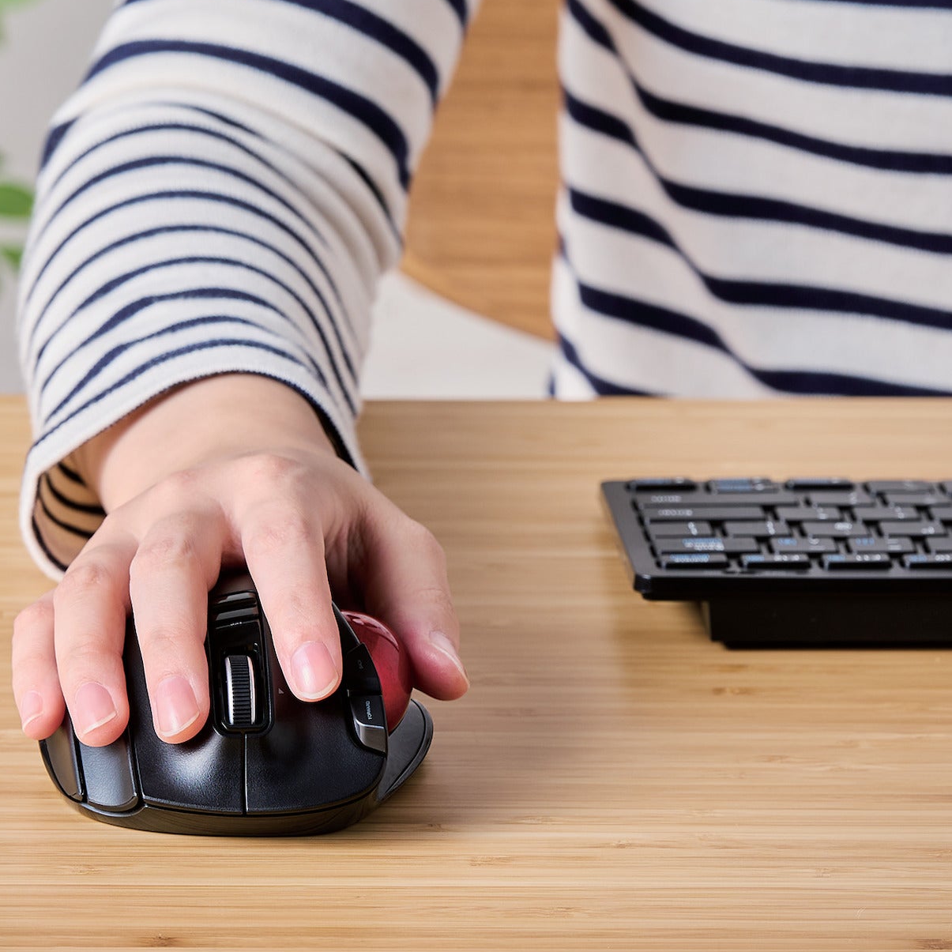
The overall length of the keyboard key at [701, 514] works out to 0.035 metres.
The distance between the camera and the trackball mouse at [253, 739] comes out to 0.472 metres.
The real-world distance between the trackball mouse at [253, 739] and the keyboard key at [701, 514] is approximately 0.179 metres.
